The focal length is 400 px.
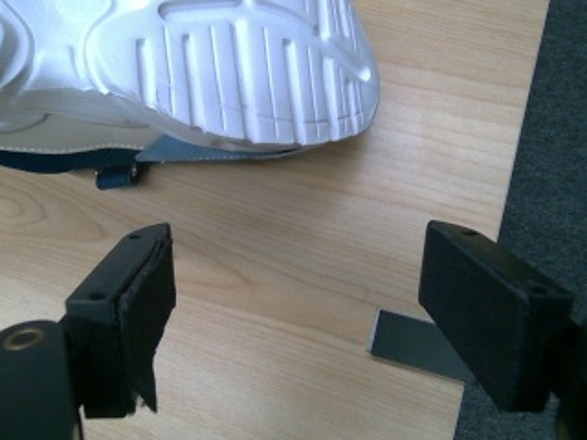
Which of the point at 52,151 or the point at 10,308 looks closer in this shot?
the point at 52,151

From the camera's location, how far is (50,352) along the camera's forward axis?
2.31 inches

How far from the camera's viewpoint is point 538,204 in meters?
0.84

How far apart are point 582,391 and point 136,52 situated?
14.2cm

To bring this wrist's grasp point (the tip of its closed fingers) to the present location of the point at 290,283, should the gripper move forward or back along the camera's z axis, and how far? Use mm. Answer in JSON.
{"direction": "forward", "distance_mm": 75}

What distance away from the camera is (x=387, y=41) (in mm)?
214

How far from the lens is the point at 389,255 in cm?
18.8

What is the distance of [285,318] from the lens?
0.18m

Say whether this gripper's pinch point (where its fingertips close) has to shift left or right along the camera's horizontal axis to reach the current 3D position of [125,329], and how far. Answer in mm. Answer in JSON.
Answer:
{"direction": "left", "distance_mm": 29}

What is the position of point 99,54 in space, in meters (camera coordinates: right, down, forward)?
(-0.063, -0.054, 0.124)

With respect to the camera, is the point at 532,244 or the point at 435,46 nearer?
the point at 435,46

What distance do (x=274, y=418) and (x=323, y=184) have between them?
4.33 inches

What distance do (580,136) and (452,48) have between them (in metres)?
0.83

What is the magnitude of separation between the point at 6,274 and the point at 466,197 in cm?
23.3

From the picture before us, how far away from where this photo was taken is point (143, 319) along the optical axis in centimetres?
7.6

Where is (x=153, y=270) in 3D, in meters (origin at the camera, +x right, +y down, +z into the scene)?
(-0.029, 0.010, 0.081)

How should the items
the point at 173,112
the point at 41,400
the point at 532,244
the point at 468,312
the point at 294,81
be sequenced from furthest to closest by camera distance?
the point at 532,244 > the point at 294,81 > the point at 173,112 > the point at 468,312 > the point at 41,400

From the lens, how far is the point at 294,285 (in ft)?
0.61

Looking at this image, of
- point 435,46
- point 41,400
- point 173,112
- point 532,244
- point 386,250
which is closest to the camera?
point 41,400

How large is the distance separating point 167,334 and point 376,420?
3.97 inches

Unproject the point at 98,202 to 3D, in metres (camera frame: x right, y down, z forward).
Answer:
(-0.102, -0.009, 0.202)

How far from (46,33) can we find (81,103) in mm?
24

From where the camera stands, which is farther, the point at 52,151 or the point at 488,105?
the point at 488,105

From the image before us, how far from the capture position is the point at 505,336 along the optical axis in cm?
7.5

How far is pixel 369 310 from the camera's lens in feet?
0.60

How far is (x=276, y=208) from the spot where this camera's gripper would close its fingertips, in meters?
0.09

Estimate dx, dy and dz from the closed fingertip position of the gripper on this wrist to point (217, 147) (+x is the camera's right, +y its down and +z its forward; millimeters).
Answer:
(-30, -34, 39)
